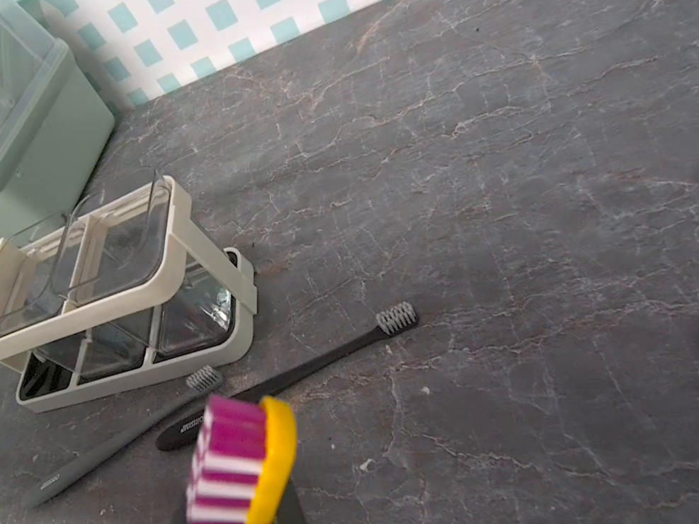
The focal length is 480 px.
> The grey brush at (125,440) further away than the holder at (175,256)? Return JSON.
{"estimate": true}
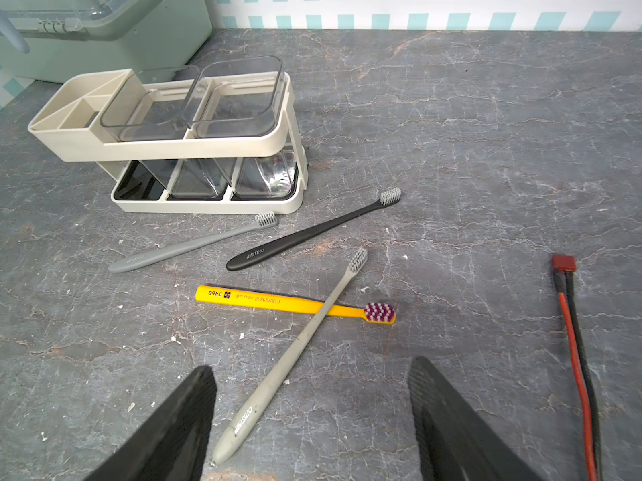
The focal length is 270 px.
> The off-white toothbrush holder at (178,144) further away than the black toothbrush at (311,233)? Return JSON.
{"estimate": false}
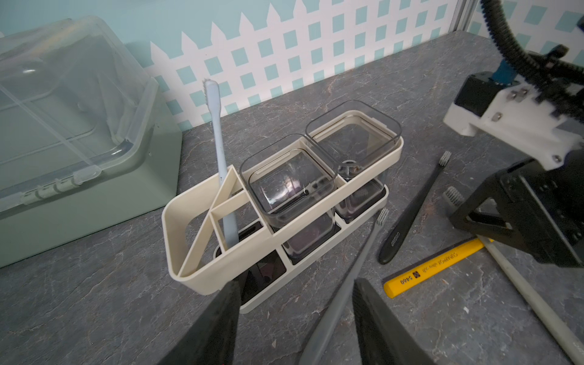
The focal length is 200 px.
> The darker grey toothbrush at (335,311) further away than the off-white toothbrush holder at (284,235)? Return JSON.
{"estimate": true}
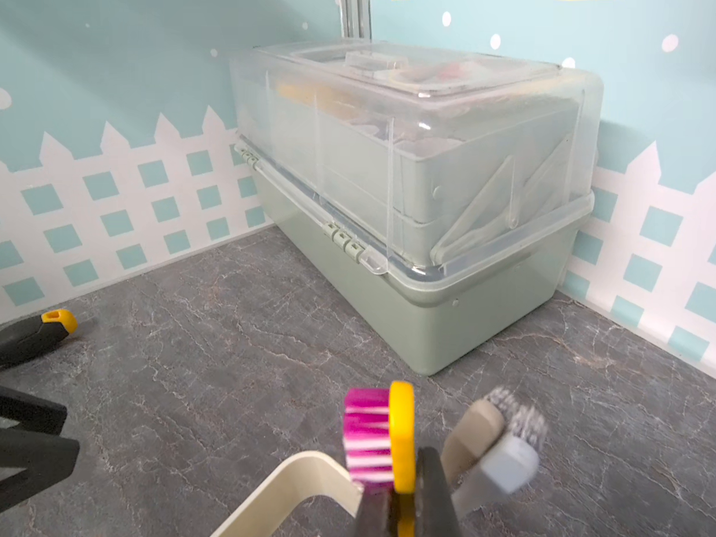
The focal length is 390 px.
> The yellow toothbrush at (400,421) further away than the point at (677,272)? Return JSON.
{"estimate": false}
